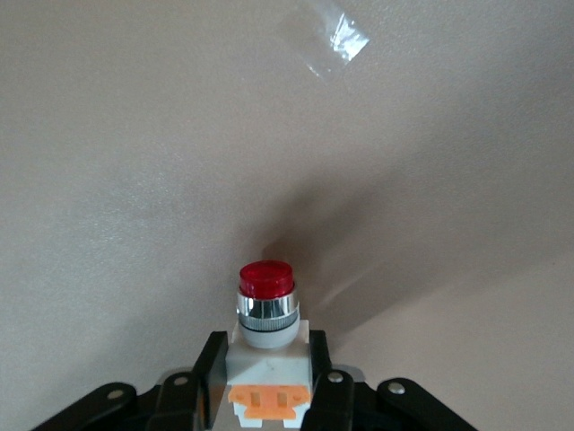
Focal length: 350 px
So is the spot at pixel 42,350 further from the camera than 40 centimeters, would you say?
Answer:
no
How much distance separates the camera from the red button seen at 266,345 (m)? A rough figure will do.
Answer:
around 0.15 meters
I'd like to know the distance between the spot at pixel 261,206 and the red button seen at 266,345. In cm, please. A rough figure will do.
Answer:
around 6 centimeters
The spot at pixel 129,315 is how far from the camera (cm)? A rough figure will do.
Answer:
around 18 centimeters
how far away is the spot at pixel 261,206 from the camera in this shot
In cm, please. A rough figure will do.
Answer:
around 16 centimeters
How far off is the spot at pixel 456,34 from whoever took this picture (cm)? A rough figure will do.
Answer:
around 13 centimeters
